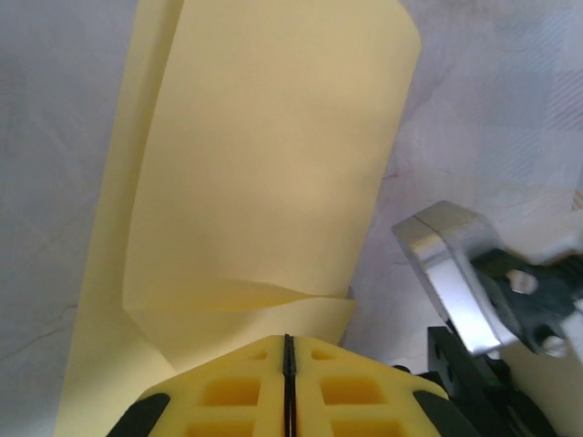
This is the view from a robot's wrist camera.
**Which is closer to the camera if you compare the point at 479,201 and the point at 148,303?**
The point at 148,303

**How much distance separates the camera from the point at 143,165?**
0.084 meters

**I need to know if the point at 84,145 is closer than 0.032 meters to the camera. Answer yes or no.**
No

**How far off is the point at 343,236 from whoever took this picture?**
0.145 meters

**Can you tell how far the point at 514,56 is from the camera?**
0.229 meters

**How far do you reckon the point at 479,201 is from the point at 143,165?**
0.229 meters

